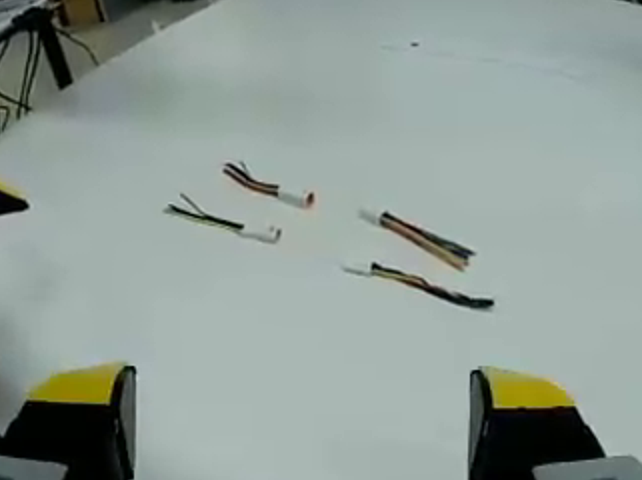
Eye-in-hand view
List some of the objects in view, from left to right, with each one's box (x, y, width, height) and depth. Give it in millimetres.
short multicolored wire bundle: [166, 194, 116, 50]; 288 mm
short multicolored wire bundle: [224, 162, 92, 46]; 347 mm
short multicolored wire bundle: [362, 210, 114, 62]; 249 mm

